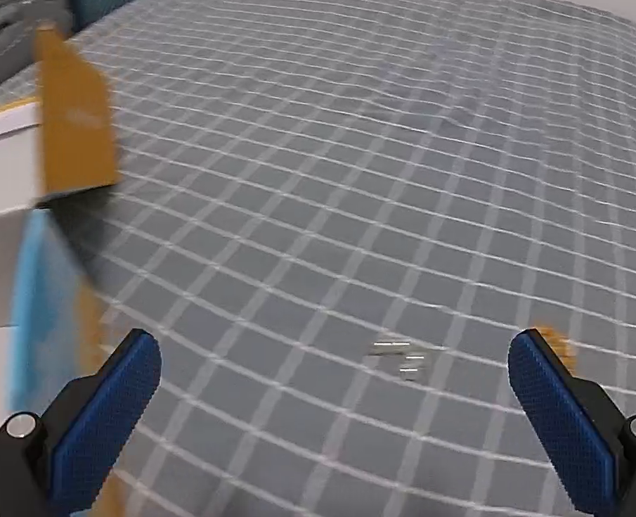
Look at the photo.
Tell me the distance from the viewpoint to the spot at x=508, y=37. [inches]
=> 27.6 inches.
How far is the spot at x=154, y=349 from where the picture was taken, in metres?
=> 0.109 metres.
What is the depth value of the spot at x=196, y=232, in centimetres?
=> 38.7 centimetres.
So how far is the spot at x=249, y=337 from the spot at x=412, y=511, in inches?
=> 6.6 inches.
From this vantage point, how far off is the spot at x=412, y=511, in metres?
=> 0.229 metres.
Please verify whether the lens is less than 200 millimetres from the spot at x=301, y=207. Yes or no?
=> No.
